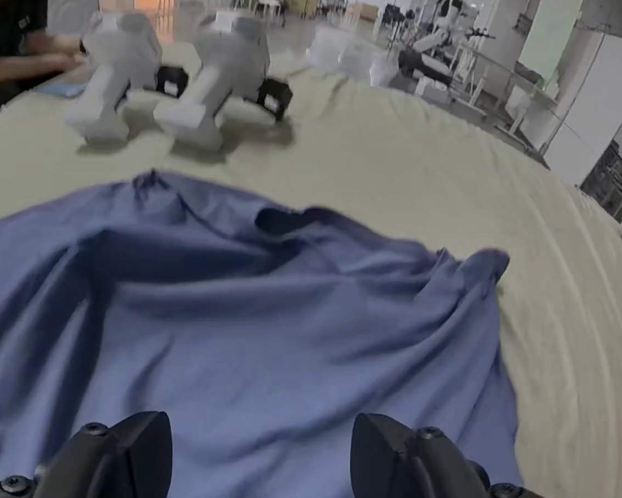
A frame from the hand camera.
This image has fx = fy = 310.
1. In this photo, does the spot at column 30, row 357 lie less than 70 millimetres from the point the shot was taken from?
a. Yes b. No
b
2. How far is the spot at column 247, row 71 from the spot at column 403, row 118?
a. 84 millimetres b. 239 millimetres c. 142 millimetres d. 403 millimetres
d
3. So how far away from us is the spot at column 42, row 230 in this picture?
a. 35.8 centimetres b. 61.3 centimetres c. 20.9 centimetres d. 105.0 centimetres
c
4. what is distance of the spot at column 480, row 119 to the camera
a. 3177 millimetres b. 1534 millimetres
a
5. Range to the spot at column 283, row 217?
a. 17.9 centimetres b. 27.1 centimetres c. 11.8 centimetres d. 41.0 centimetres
b
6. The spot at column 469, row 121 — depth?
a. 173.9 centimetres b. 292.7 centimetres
b
